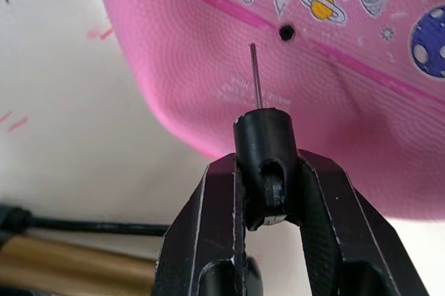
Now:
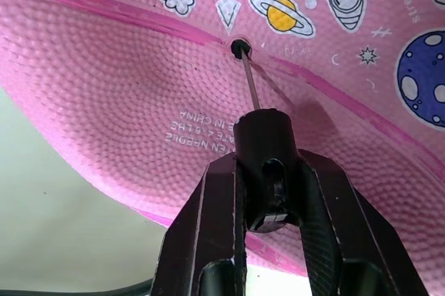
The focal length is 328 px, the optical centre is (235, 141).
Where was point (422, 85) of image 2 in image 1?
[430, 49]
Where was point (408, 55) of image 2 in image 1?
[419, 28]
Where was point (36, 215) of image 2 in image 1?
[116, 179]
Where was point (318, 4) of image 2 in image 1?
out of view
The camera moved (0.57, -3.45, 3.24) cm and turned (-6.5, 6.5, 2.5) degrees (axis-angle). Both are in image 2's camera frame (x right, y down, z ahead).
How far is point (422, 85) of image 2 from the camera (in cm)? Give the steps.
Same point in image 1: (430, 49)
Lens distortion: small
With the camera's turn undone = (430, 49) rotated by (6.5, -6.5, -2.5) degrees = (384, 6)
Disparity in y = 6 - 85 = -79 px
Pixels from centre = 6 - 141 = -135 px
Depth = (focal length * move down - pixels from centre * move ahead) / disparity = (328 * (-3.45) - (-135) * 3.24) / (-79) = (-1131.6 - (-437.4)) / (-79) = -694.2 / (-79) = 8.8 cm
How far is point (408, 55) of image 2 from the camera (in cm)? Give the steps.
Same point in image 1: (419, 28)
Lens distortion: small
With the camera's turn undone = (419, 28) rotated by (6.5, -6.5, -2.5) degrees = (374, -15)
Disparity in y = -15 - 55 = -70 px
Pixels from centre = -15 - 141 = -156 px
Depth = (focal length * move down - pixels from centre * move ahead) / disparity = (328 * (-3.45) - (-156) * 3.24) / (-70) = (-1131.6 - (-505.44)) / (-70) = -626.16 / (-70) = 8.9 cm
